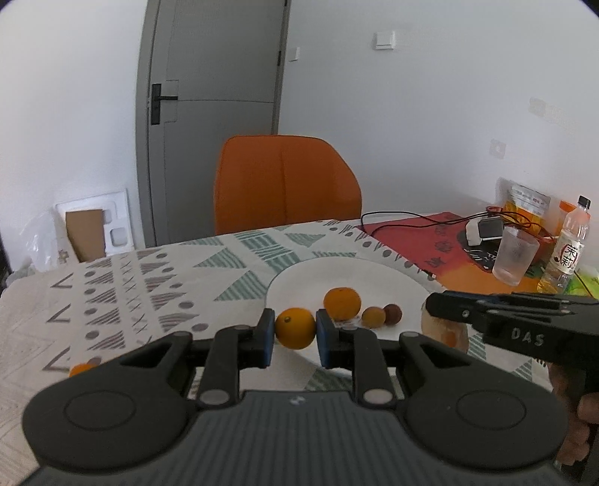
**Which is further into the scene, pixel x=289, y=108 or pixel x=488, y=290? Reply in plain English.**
Pixel x=289, y=108 is more distant.

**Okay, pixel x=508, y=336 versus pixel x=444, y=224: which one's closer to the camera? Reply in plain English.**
Pixel x=508, y=336 is nearer.

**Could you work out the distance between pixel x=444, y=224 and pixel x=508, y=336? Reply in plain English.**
Straight line: 67.8 cm.

